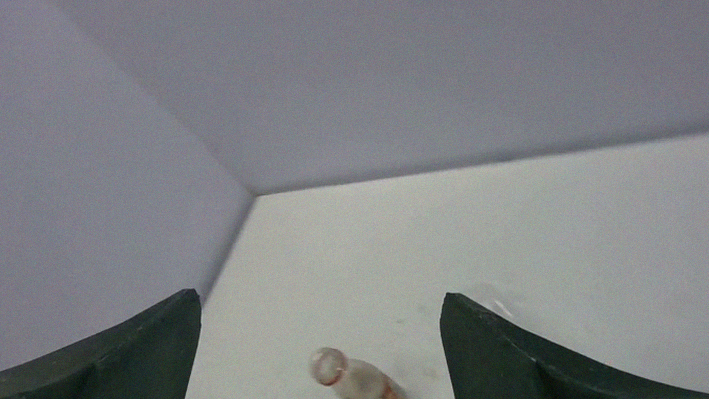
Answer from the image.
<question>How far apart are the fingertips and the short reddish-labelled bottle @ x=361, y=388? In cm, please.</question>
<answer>approx. 37.9 cm</answer>
